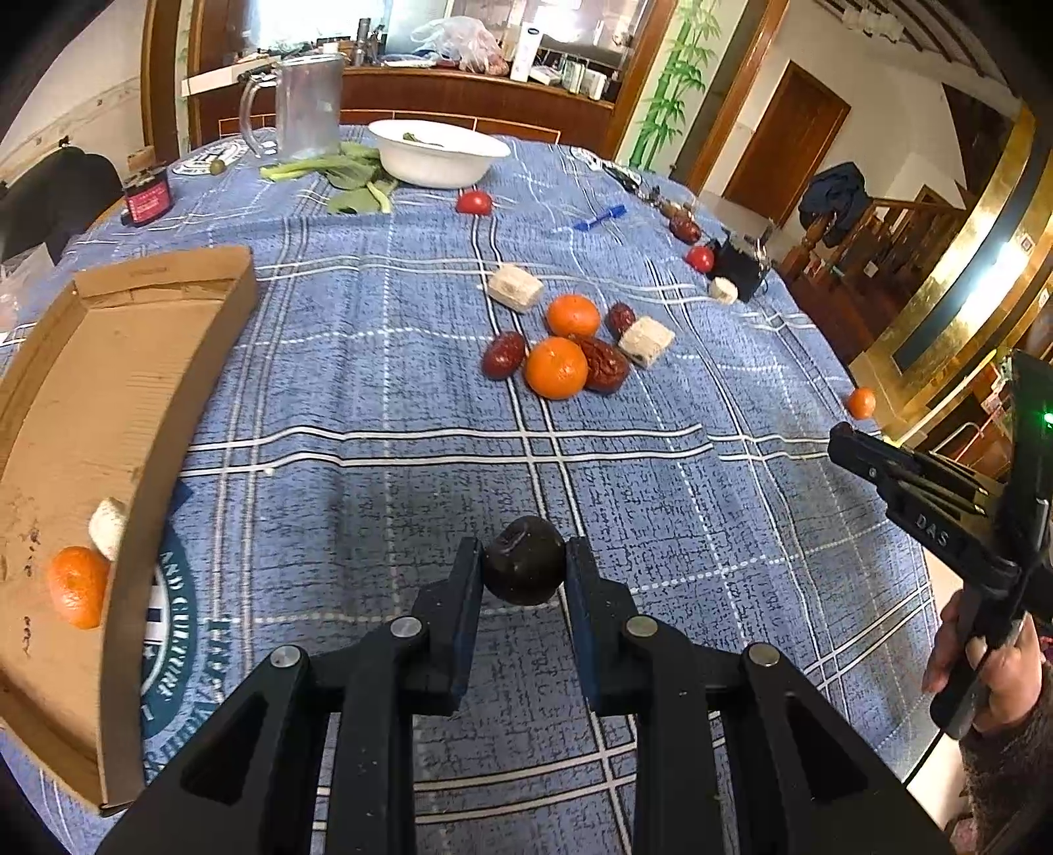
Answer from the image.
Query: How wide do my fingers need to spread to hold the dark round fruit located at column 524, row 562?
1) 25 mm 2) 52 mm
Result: 1
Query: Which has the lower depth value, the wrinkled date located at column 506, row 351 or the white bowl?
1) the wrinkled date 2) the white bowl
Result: 1
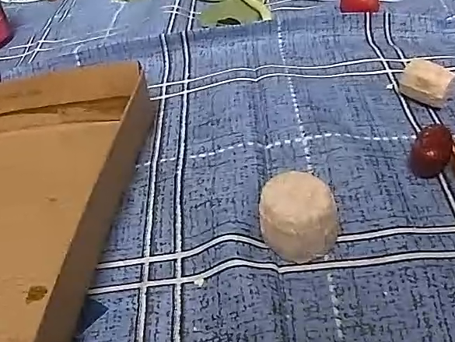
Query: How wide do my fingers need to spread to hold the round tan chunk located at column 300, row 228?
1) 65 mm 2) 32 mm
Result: 2
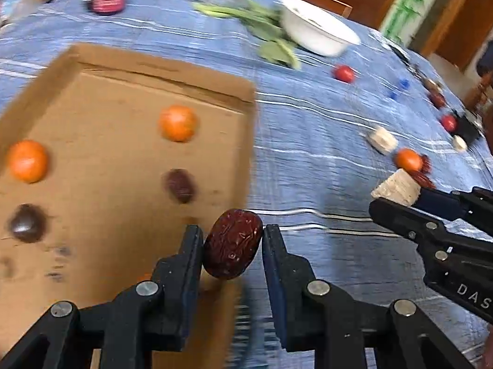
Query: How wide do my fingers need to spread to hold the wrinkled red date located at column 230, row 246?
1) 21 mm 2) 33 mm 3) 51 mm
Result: 1
